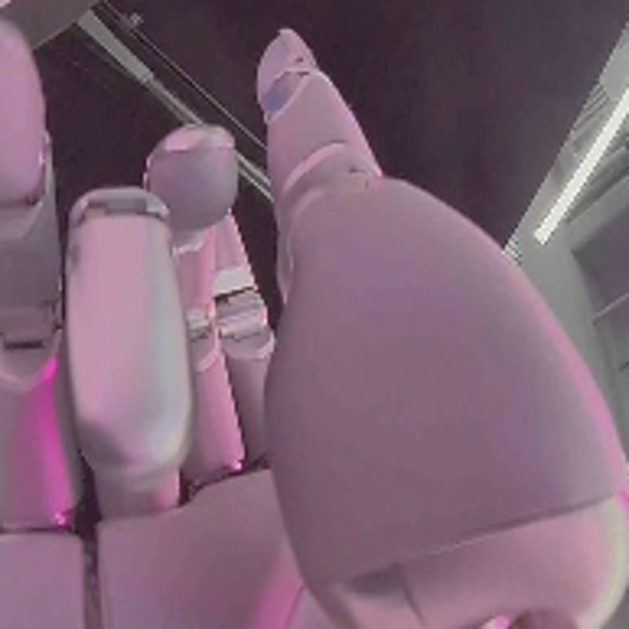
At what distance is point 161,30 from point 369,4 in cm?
49.6

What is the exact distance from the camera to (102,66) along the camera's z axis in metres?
0.790

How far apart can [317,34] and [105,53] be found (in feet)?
1.550

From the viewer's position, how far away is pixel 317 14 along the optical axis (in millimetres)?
882

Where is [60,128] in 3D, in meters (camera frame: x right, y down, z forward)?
(-0.482, -0.261, 0.715)

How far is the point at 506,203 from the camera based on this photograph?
1129 mm

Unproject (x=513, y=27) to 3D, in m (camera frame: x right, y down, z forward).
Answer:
(0.488, -0.540, 0.900)

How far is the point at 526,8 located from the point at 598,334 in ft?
7.339

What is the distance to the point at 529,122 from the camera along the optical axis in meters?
1.016

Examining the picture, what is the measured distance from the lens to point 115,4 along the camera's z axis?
0.865 metres

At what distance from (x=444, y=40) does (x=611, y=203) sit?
240.6cm

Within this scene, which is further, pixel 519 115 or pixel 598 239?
pixel 598 239

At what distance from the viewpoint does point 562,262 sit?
252.4cm

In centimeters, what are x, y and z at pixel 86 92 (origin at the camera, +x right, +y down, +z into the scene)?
(-46.1, -33.7, 76.1)

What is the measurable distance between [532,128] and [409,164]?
13.70 inches

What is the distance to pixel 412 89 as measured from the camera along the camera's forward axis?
3.191 ft

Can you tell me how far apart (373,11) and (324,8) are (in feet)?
0.367

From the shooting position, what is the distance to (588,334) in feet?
8.019

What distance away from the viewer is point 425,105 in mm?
993
